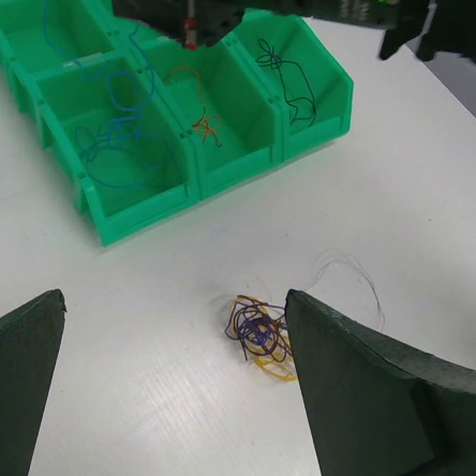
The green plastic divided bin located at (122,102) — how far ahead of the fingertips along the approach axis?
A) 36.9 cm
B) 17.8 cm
A) 36.9 cm

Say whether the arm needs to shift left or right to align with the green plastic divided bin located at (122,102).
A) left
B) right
A) left

